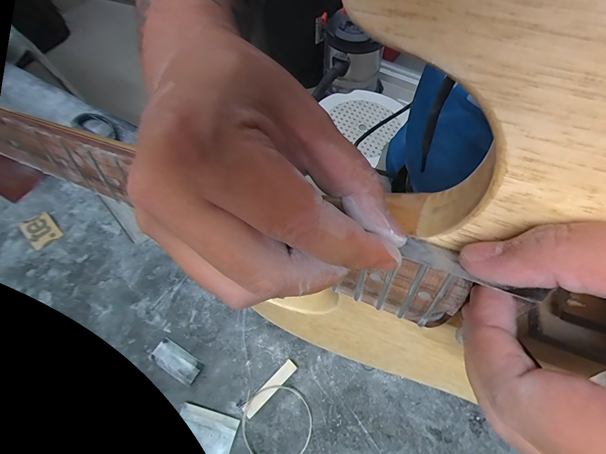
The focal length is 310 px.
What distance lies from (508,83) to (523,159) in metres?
0.025

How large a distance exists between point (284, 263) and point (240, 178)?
0.034 meters

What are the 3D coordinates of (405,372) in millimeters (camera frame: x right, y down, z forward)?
(77, 110, 232)

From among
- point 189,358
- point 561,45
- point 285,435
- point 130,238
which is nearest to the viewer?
point 561,45

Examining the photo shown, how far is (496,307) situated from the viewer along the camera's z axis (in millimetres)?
108

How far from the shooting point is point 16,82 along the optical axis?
0.454 meters

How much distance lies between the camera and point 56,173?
9.38 inches

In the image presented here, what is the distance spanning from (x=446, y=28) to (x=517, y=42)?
18 millimetres

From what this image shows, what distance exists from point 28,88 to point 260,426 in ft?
1.798

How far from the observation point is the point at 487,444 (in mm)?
239

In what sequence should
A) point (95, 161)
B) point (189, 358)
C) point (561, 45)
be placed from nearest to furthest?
1. point (561, 45)
2. point (95, 161)
3. point (189, 358)

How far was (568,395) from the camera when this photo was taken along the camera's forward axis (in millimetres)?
76

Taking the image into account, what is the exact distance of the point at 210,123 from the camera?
0.087 meters

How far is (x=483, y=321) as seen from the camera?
0.105m

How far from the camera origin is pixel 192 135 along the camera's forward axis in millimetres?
85

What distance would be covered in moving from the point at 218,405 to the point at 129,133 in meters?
0.341

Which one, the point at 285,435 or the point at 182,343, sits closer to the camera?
the point at 285,435

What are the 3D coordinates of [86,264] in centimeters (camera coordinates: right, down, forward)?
(-21.9, 3.8, 31.6)

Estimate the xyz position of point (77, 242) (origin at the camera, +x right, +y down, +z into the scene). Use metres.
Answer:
(-0.236, 0.016, 0.327)

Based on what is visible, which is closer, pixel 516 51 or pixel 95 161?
pixel 516 51

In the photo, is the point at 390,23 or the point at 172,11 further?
the point at 172,11

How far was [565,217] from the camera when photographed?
3.97 inches

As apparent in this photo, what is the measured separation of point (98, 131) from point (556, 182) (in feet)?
1.595
